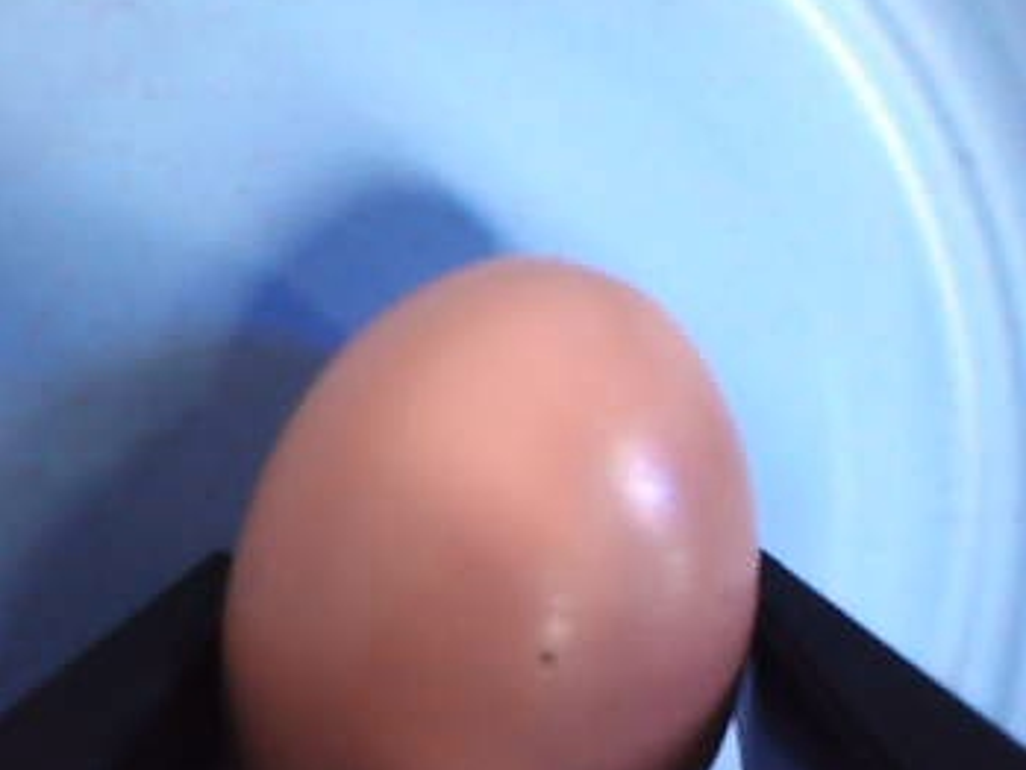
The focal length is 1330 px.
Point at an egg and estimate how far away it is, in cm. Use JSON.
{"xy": [486, 624], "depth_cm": 9.1}
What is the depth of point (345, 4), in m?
0.14
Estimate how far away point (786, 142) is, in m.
0.17
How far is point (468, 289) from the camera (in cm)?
10.6
